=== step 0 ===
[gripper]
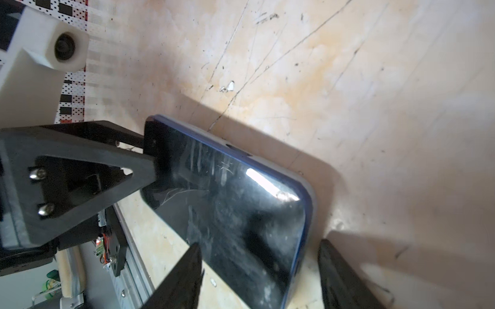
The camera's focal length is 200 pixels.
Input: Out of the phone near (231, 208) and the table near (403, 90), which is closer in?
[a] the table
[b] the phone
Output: a
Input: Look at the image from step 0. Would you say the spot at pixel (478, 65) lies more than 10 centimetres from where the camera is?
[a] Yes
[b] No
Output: b
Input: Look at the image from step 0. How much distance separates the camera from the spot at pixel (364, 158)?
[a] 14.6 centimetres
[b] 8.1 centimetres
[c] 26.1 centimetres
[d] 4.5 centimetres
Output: b
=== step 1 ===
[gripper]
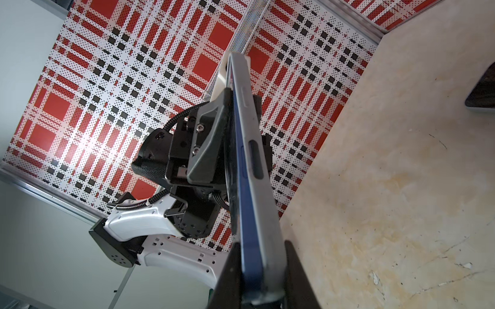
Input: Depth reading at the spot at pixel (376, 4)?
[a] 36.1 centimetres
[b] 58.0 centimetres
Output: b
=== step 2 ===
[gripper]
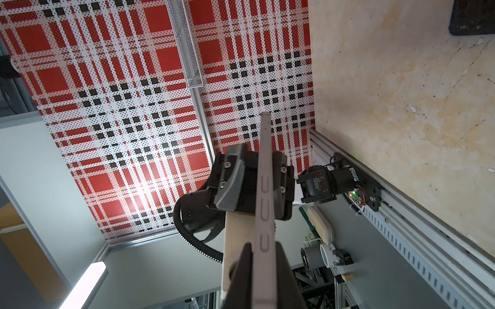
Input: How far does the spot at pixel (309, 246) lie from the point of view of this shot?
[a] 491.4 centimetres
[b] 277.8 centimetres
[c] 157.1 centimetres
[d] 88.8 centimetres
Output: d
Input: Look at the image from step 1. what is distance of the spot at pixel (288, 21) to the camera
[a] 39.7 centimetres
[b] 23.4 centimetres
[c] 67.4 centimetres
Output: c
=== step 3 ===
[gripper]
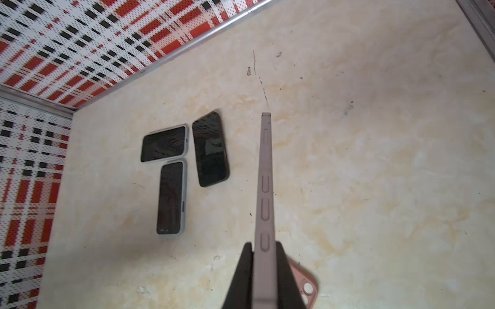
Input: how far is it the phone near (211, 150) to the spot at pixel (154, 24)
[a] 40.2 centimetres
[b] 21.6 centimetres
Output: a
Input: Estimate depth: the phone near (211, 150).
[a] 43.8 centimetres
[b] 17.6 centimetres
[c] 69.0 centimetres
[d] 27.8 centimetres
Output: a
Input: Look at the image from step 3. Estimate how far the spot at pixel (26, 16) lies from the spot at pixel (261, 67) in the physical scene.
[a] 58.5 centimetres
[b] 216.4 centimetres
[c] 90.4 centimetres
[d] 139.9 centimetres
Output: a
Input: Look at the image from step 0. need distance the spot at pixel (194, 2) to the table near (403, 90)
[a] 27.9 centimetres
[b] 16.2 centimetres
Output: b
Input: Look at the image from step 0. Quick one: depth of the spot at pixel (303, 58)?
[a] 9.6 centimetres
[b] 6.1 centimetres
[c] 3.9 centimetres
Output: a
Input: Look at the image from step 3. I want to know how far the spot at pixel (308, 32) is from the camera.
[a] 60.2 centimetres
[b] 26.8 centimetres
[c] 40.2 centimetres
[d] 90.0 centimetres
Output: c
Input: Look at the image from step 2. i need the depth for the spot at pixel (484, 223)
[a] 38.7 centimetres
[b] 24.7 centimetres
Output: b
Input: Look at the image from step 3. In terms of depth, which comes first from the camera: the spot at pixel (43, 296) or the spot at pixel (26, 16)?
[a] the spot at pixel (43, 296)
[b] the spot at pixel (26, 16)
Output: b
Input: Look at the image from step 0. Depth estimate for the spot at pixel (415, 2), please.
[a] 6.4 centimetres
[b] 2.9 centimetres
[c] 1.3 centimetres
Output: a
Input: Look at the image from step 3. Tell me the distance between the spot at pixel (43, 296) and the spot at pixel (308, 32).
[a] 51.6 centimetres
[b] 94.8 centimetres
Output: b
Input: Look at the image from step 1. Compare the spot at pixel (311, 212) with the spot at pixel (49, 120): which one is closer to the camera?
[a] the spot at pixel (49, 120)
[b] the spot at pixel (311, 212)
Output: b
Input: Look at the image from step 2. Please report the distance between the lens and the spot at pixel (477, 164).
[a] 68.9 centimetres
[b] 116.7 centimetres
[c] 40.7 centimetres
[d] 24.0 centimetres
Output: d
